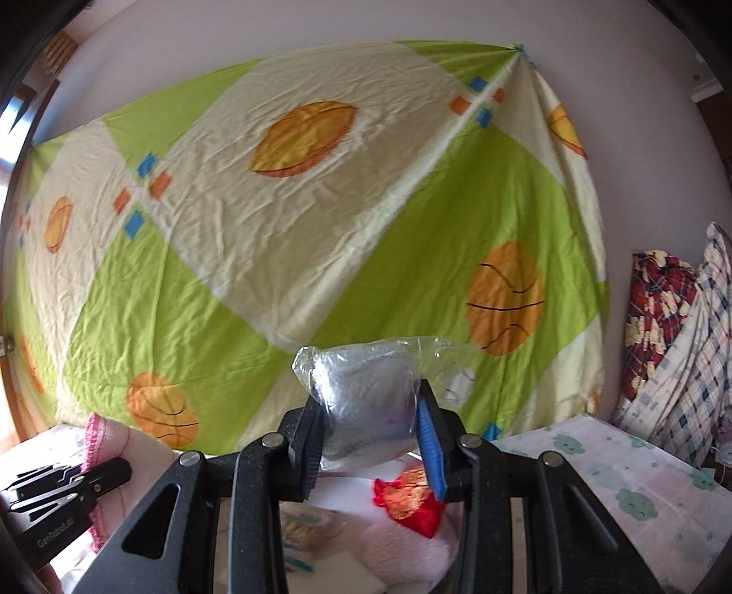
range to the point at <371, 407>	0.10m
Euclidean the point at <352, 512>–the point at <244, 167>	0.45m
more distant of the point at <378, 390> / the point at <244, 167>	the point at <244, 167>
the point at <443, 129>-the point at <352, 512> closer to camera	the point at <352, 512>
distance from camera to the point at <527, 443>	0.35m
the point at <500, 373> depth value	0.38m
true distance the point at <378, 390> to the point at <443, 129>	0.40m
